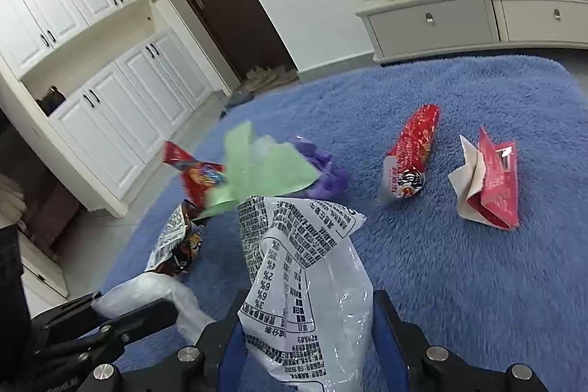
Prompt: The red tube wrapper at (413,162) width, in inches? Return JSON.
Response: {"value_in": 1.2}

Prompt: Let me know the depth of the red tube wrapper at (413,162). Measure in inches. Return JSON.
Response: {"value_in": 8.4}

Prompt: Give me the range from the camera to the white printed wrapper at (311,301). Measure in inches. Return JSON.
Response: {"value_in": 4.2}

